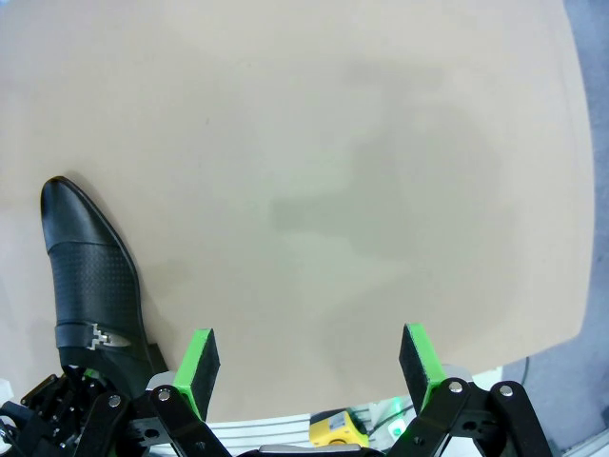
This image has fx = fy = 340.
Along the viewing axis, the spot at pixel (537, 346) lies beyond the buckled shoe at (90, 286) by 0.06 meters.
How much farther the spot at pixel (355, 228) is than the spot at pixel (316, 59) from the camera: 0.04 meters.
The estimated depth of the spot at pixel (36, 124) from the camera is 0.28 meters.
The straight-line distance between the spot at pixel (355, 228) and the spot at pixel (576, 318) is 0.32 meters.
